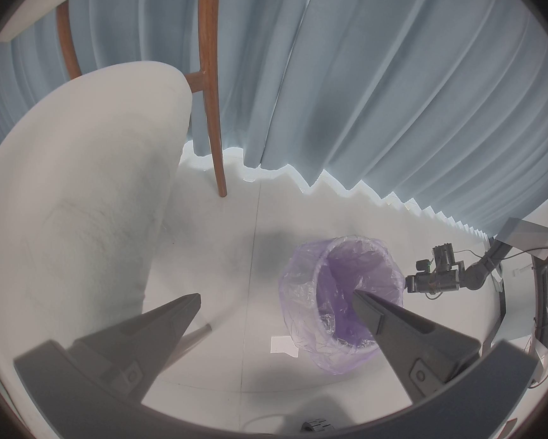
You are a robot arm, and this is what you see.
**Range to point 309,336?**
Its depth is about 21.6 centimetres.

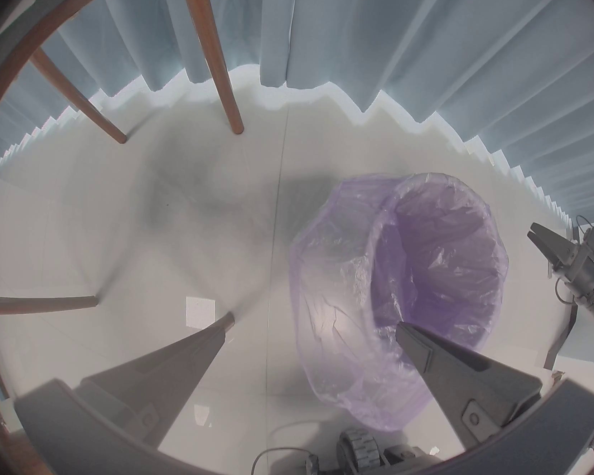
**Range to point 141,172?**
Its depth is about 36.5 centimetres.

